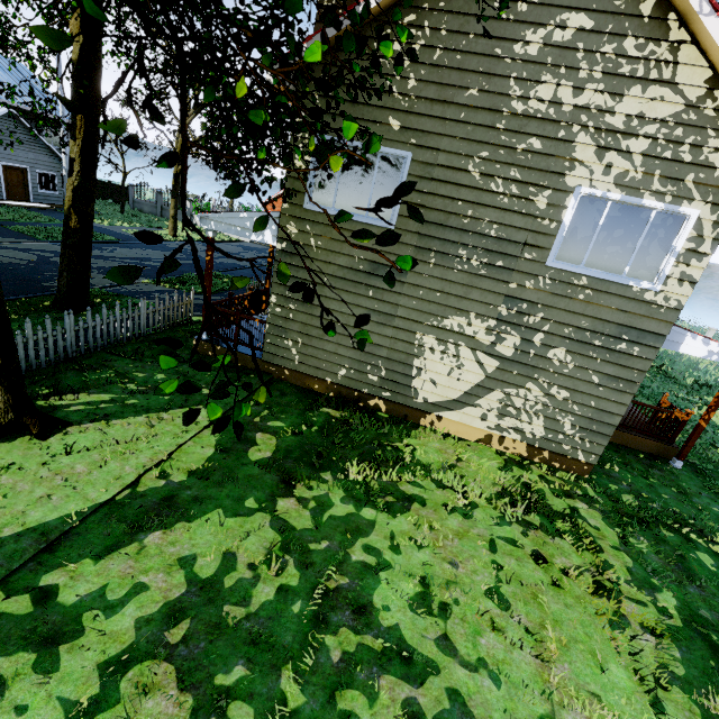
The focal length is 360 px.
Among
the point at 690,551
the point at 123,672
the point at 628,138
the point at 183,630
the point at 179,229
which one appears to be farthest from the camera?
the point at 179,229

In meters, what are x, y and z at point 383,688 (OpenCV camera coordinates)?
(0.24, 3.24, 3.55)

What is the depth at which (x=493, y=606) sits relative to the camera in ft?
15.1

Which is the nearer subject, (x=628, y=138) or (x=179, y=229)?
(x=628, y=138)

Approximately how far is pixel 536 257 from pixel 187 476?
721cm

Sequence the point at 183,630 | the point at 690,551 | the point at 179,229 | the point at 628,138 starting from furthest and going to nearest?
1. the point at 179,229
2. the point at 690,551
3. the point at 628,138
4. the point at 183,630

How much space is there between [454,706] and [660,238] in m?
7.60

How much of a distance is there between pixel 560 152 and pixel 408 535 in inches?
271

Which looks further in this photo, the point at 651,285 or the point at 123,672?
the point at 651,285

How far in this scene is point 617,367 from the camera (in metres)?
7.11

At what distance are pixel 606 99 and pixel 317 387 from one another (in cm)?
773

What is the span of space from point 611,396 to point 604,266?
2.60 m

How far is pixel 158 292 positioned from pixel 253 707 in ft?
45.5

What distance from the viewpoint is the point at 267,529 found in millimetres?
4938

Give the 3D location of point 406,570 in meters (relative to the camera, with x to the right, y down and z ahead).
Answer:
(0.63, 2.83, 4.82)

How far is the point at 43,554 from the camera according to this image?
4008mm

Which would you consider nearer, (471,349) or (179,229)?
(471,349)

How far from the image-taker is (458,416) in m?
8.23

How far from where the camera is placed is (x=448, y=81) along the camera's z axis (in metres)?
6.34

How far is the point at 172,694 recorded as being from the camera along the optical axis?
3.16 m

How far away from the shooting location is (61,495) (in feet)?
15.4

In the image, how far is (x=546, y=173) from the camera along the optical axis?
21.1 feet

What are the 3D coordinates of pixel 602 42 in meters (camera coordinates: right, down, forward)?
(3.86, -5.03, 5.70)
